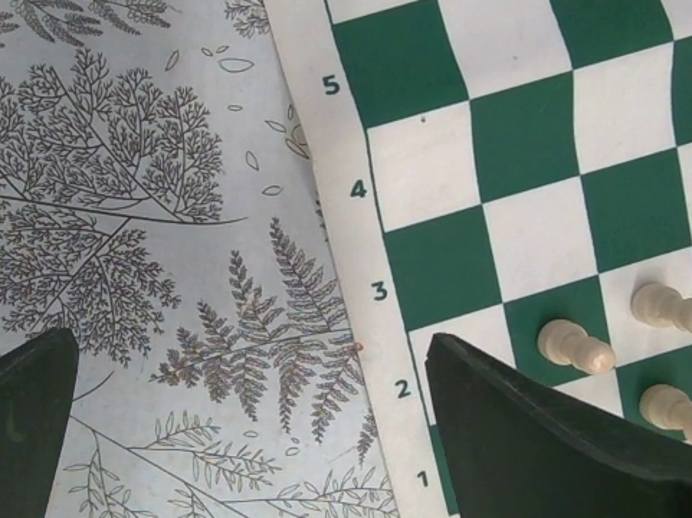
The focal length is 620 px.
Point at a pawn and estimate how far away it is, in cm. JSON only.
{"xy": [567, 346], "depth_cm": 21.3}
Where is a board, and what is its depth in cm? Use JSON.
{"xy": [576, 79], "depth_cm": 21.2}
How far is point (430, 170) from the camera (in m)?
0.213
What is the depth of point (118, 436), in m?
0.222
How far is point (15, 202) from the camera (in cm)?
20.7
